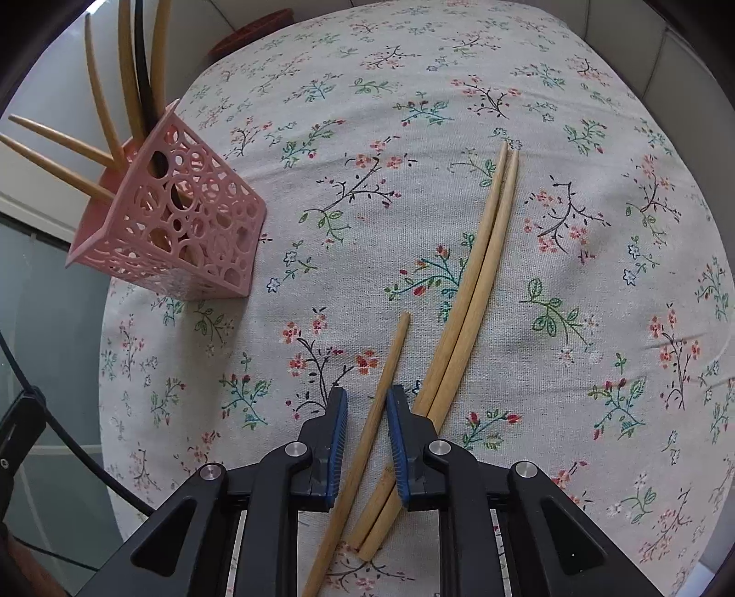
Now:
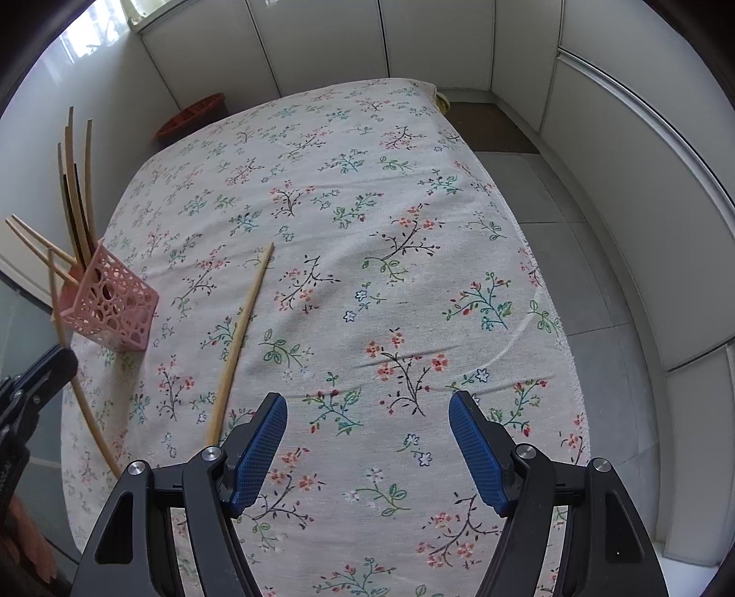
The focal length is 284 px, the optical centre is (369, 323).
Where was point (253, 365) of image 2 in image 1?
[515, 337]
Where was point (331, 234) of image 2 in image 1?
[574, 157]
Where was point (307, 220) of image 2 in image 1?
[532, 129]
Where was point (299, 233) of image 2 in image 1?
[529, 143]
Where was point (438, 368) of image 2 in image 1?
[694, 356]
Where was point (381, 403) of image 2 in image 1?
[661, 396]
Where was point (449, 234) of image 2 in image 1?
[681, 201]
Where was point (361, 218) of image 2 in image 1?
[598, 149]
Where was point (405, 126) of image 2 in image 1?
[585, 59]
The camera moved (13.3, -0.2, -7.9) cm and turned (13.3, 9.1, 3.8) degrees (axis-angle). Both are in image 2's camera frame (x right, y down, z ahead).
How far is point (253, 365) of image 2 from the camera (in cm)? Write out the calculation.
Match in image 1: (515, 337)
Lens distortion: too large to triangulate
Depth by eye ≈ 19.8 cm
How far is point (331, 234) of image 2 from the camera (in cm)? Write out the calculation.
Match in image 1: (574, 157)
Lens distortion: too large to triangulate
Depth by eye ≈ 23.7 cm
